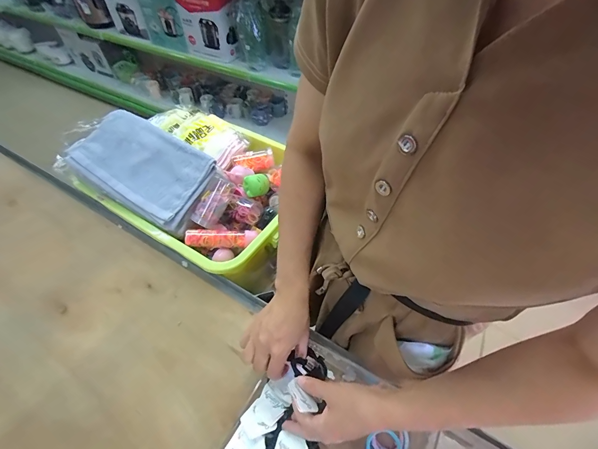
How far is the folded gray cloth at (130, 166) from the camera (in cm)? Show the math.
Opposite edges: (65, 150), (189, 220)
Real size ≈ 32.2 cm
Size in the image = √((189 - 65)² + (220 - 150)²) = 142 px
Focal length ≈ 290 px
Depth = focal length · real size / size in the image = 290 · 32.2 / 142 = 65.8 cm
